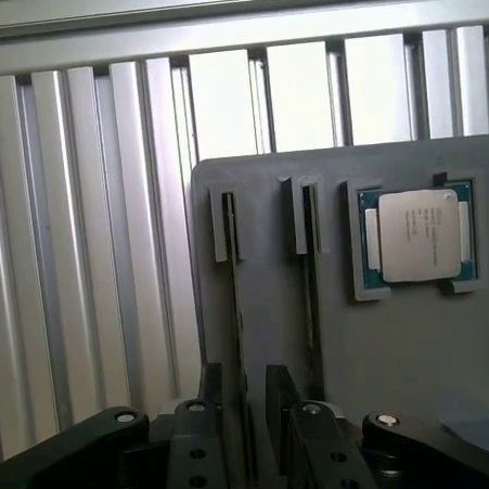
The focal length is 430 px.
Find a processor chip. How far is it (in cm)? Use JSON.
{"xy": [420, 234], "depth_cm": 19.8}
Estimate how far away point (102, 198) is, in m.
0.22
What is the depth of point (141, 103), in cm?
22.1
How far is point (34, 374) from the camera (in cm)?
22.6
